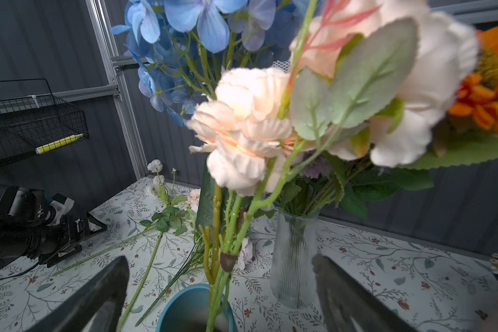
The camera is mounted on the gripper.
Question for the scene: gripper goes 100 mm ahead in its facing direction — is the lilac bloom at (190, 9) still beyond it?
no

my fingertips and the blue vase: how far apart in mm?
146 mm

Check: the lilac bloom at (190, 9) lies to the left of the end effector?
yes

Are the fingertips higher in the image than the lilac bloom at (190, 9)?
no

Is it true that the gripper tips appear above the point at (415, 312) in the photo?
yes

